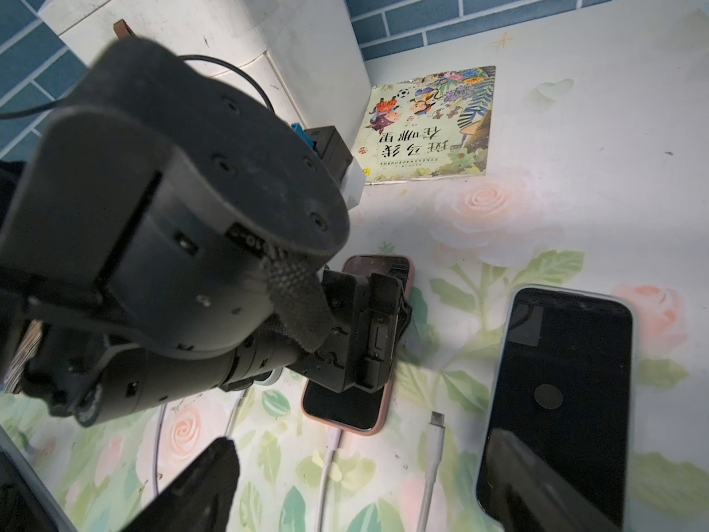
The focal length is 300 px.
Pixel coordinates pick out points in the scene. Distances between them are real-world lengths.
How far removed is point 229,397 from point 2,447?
1.157ft

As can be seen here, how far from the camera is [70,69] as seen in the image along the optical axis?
1.789 ft

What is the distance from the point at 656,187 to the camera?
0.245 metres

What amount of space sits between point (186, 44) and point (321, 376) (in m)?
0.315

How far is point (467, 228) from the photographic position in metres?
0.293

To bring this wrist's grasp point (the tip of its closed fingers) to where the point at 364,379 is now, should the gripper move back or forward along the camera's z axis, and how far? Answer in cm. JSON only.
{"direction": "forward", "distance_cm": 8.9}

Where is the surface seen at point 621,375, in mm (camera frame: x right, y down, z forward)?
(167, 64, 184)

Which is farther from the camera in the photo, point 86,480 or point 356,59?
point 356,59

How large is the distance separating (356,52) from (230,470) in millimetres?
463

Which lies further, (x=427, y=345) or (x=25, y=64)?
(x=25, y=64)

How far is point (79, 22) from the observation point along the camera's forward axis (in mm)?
311

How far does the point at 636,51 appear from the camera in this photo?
1.081 ft

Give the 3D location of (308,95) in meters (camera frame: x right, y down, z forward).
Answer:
(-0.051, -0.176, 0.338)

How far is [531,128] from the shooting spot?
0.327 meters

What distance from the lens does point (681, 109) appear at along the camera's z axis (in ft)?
0.896

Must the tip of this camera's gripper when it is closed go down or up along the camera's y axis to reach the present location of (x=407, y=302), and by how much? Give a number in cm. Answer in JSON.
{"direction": "up", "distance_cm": 2.4}

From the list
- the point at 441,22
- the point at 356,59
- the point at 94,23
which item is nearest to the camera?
the point at 94,23

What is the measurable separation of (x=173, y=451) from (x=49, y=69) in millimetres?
639

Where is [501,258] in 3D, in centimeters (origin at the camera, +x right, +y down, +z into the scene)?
(13.0, -0.5, 26.3)

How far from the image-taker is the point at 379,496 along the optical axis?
0.206 metres

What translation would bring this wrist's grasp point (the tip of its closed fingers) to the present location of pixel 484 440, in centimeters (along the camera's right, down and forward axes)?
(8.5, 5.3, 10.0)

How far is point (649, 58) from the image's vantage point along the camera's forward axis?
316 millimetres

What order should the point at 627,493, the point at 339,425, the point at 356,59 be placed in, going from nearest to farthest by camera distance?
the point at 627,493 < the point at 339,425 < the point at 356,59

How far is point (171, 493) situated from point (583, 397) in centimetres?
22.2

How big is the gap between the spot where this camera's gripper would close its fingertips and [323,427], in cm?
17.0

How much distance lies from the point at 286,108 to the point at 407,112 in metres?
0.177

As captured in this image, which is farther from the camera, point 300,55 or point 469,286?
point 300,55
